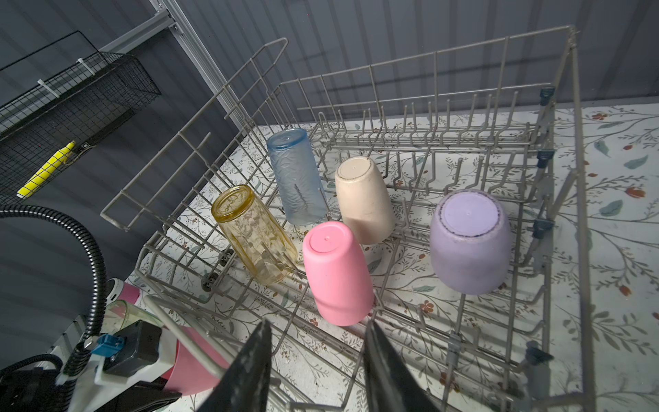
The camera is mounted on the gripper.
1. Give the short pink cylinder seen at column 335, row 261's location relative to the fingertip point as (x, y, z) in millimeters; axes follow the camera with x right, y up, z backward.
(19, -8, -145)
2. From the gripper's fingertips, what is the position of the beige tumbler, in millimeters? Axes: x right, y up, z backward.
(58, 57, -199)
